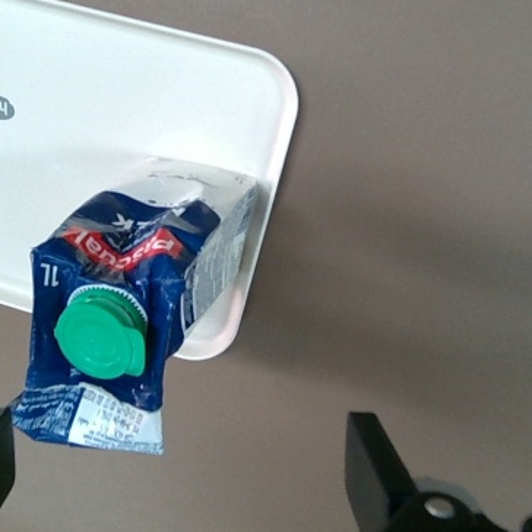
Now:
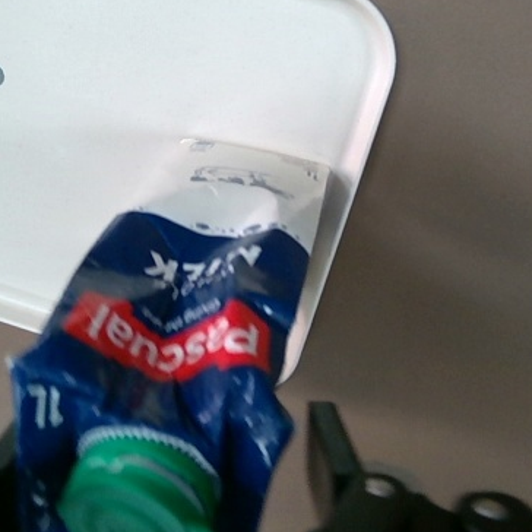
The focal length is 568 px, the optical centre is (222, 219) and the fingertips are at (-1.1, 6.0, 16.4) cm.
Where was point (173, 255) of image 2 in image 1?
[131, 216]
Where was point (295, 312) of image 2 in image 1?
[203, 243]
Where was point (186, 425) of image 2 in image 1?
[128, 285]
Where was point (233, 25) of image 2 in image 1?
[184, 75]
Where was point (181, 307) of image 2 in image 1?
[132, 240]
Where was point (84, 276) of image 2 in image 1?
[72, 220]
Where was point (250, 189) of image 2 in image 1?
[187, 181]
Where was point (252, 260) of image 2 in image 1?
[178, 214]
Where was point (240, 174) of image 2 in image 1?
[182, 174]
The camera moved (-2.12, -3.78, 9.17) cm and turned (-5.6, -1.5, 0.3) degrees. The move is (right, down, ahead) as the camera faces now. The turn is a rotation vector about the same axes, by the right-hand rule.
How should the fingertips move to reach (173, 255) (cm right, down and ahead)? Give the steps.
Same point in image 1: (131, 216)
Lens distortion: small
Without the rotation = (131, 216) rotated by (5.6, 1.5, -0.3) degrees = (146, 161)
Shift in y = 161 - 255 = -94 px
Pixels from centre = 161 - 219 = -58 px
Depth = (focal length * move down - pixels from centre * move ahead) / shift = (568 * (-3.78) - (-58) * 9.17) / (-94) = (-2147.04 - (-531.86)) / (-94) = -1615.18 / (-94) = 17.2 cm
Right of the camera = (x - centre x) * depth / focal length = (173 - 222) * 17.2 / 568 = -1.5 cm
Down from the camera = (y - centre y) * depth / focal length = (255 - 219) * 17.2 / 568 = 1.1 cm
From the fingertips = (right, down, depth) - fingertips = (-1.5, 1.1, 17.2) - (-1.1, 6.0, 16.4) = (-0.4, -4.9, 0.8) cm
Between the fingers? no
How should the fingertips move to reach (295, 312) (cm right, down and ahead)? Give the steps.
Same point in image 1: (203, 243)
Lens distortion: small
Without the rotation = (203, 243) rotated by (5.6, 1.5, -0.3) degrees = (218, 187)
Shift in y = 187 - 312 = -125 px
Pixels from centre = 187 - 219 = -32 px
Depth = (focal length * move down - pixels from centre * move ahead) / shift = (568 * (-3.78) - (-32) * 9.17) / (-125) = (-2147.04 - (-293.44)) / (-125) = -1853.6 / (-125) = 14.8 cm
Right of the camera = (x - centre x) * depth / focal length = (295 - 222) * 14.8 / 568 = 1.9 cm
Down from the camera = (y - centre y) * depth / focal length = (312 - 219) * 14.8 / 568 = 2.4 cm
From the fingertips = (right, down, depth) - fingertips = (1.9, 2.4, 14.8) - (-1.1, 6.0, 16.4) = (3.0, -3.6, -1.6) cm
Between the fingers? no
